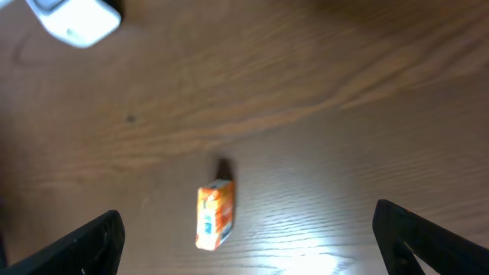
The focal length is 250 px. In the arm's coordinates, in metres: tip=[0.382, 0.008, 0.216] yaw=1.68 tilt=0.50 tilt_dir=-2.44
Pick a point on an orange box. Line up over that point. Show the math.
Orange box: pixel (216, 194)
Going straight down, the gripper lands at: (295, 162)
Gap right in the picture ≈ -0.085 m
Gap up in the picture ≈ -0.036 m
Picture right, in the arm's axes = (cos(yaw), sin(yaw)) = (cos(1.68), sin(1.68)) = (-0.109, 0.994)
Picture up, in the arm's axes = (-sin(yaw), cos(yaw)) = (-0.994, -0.109)
Move = gap right × picture right + gap up × picture up = -0.085 × (-0.109, 0.994) + (-0.036) × (-0.994, -0.109) = (0.045, -0.081) m
Target = tip + move = (0.382, 0.008) + (0.045, -0.081) = (0.427, -0.073) m
Length of the move = √(0.045² + (-0.081)²) = 0.093 m
Lined up before the move (within 0.02 m)? 0.093 ≥ 0.02, so no
